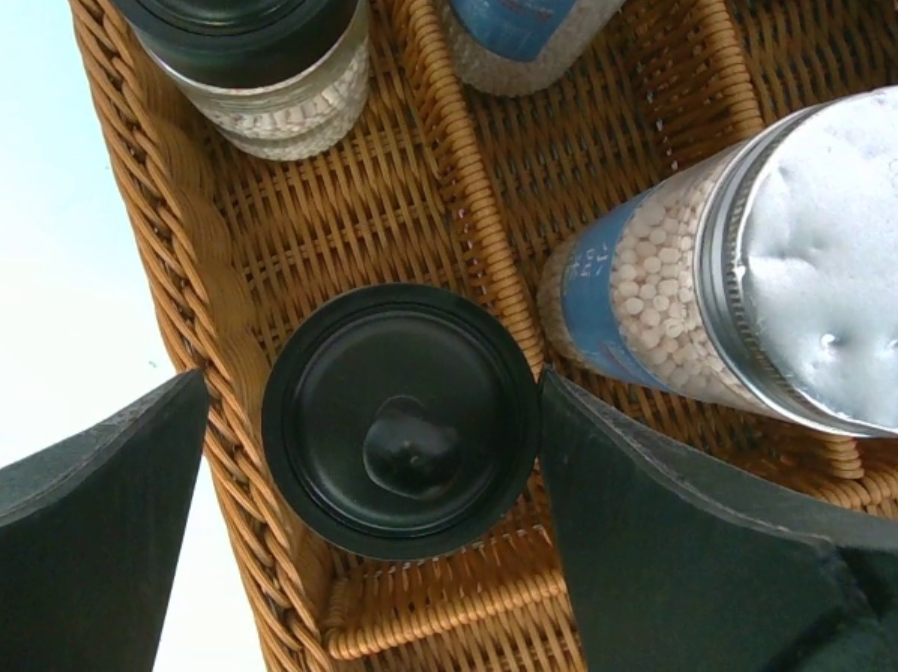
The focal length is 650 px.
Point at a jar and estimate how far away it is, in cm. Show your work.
Position in the image: (783, 290)
Edges: (772, 126), (772, 416)
Apparent span = 416 - 126 = 290 px
Physical span ~ 5.0 cm
Depth = focal length * physical span / apparent span = 650 * 5.0 / 290 = 11.2 cm
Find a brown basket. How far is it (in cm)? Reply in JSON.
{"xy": [464, 177], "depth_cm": 20.1}
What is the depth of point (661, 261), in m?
0.14
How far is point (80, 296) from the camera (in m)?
0.26
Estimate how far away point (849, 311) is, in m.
0.10
